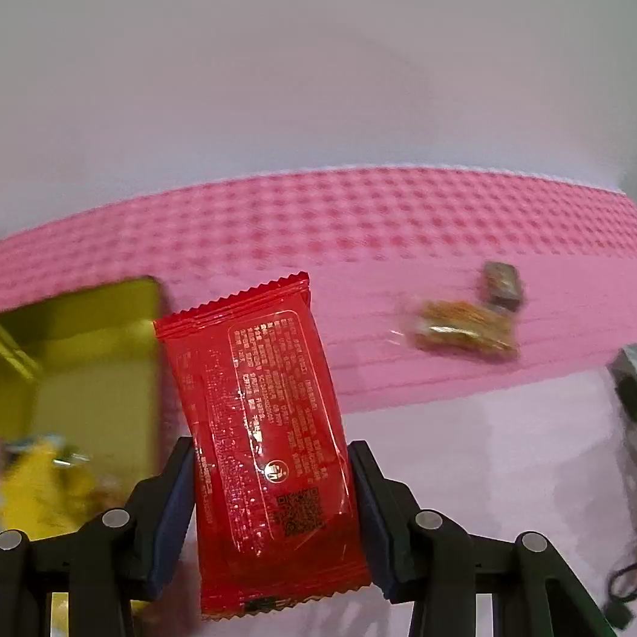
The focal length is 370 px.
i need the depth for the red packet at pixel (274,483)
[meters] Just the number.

0.099

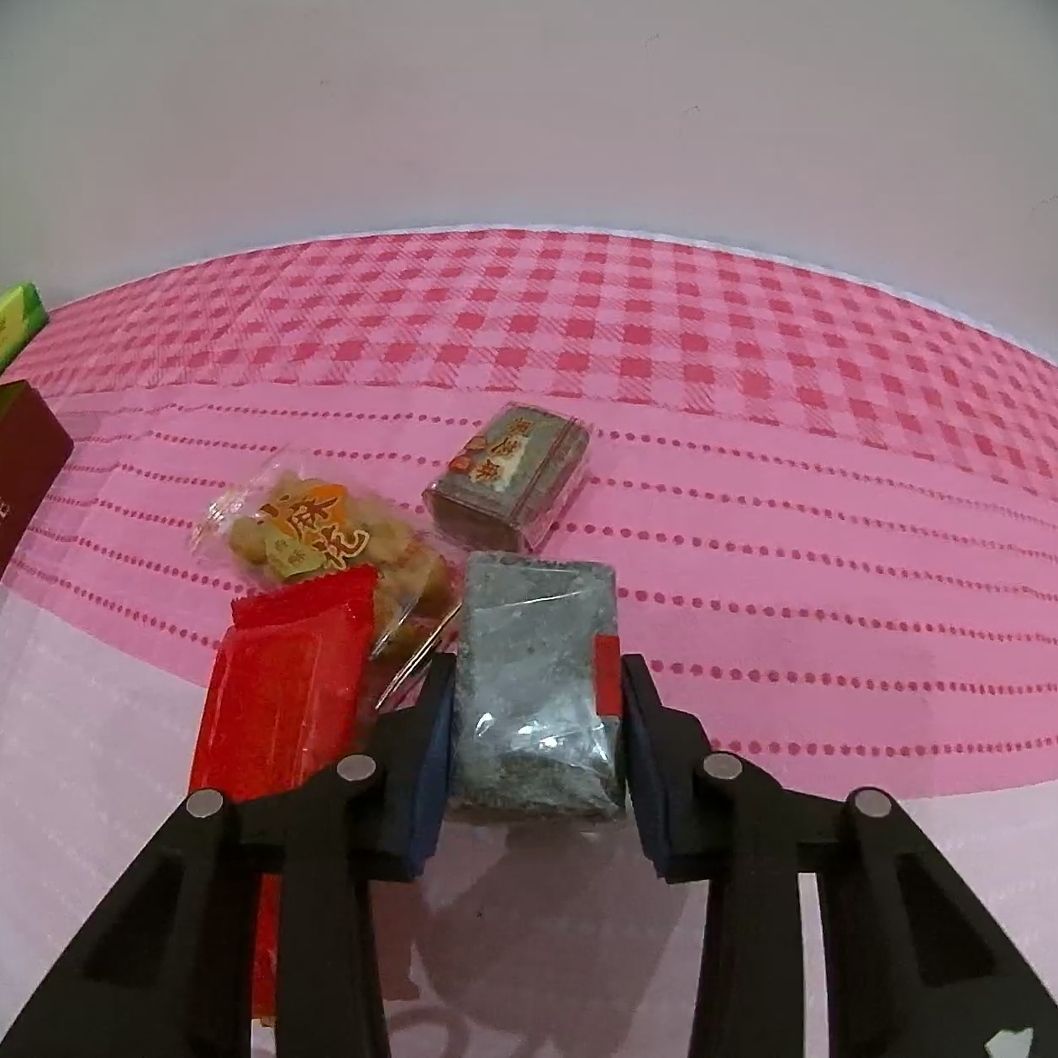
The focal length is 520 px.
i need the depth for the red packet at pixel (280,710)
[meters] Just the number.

0.096

